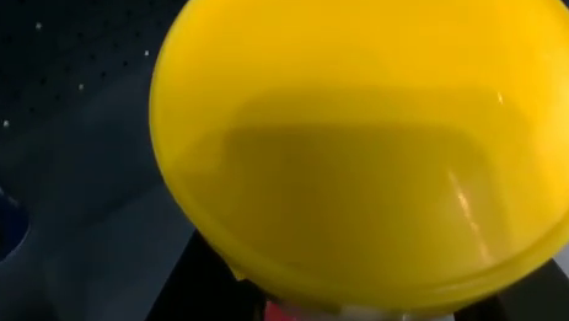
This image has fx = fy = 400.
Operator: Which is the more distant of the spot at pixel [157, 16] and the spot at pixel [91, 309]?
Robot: the spot at pixel [157, 16]
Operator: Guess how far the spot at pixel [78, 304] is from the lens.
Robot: 291 millimeters
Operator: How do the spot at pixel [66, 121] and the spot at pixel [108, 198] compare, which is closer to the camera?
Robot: the spot at pixel [108, 198]
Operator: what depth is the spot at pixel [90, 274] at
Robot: 303 millimeters
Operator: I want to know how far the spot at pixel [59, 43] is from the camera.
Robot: 387 millimeters
